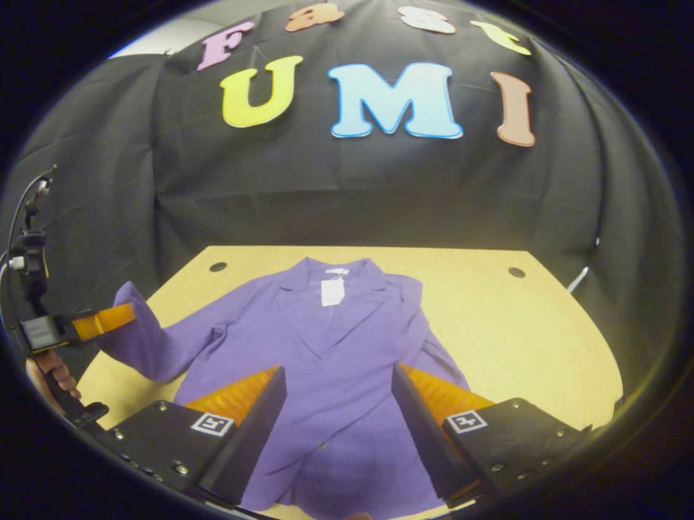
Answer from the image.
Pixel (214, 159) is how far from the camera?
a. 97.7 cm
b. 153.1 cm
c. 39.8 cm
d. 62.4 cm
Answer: d
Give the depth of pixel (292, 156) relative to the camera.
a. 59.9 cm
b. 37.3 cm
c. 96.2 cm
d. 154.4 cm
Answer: a
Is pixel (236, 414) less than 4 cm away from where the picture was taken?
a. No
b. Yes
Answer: a
